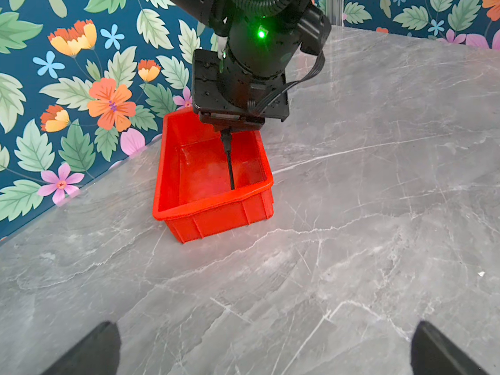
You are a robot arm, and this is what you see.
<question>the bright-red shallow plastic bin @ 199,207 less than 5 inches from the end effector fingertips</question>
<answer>No</answer>
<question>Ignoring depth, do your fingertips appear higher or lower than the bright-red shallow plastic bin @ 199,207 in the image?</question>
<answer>Lower</answer>
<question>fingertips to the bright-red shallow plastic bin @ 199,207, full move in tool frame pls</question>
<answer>Left: 3.0 inches / down: 3.6 inches / forward: 7.8 inches</answer>
